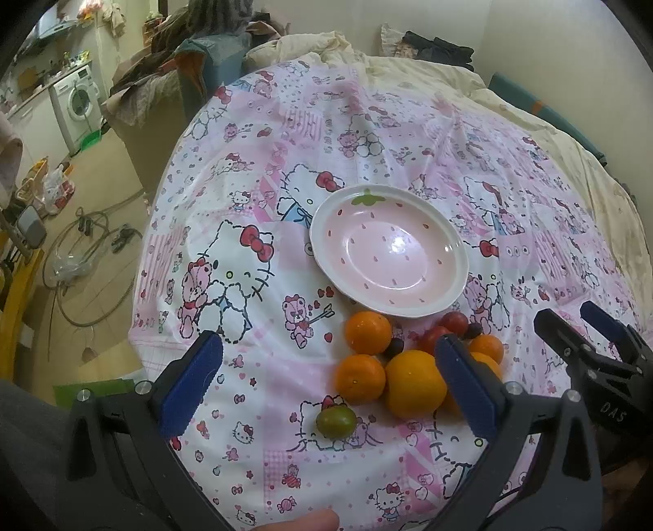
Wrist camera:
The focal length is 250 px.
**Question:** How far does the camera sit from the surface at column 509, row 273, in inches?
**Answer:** 12.2

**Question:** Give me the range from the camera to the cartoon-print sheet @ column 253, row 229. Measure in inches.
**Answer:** 10.7

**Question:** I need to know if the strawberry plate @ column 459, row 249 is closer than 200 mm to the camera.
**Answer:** No

